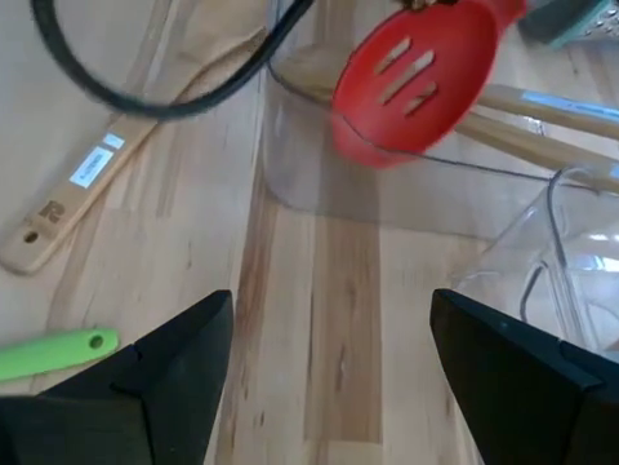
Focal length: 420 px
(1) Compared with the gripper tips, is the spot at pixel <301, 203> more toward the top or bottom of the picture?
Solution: top
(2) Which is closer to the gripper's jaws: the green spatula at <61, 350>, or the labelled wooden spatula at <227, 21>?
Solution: green spatula
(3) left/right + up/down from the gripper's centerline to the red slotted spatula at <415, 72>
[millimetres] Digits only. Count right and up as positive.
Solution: (52, 57)
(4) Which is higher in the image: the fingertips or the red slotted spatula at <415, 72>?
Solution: the red slotted spatula at <415, 72>
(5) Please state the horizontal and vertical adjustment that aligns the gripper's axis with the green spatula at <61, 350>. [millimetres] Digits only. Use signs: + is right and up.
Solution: (-131, -74)
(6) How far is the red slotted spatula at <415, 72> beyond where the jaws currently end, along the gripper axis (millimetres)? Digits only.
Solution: 143
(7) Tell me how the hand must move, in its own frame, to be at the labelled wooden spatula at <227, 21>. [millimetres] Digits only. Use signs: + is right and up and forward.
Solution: (-71, 99, 291)
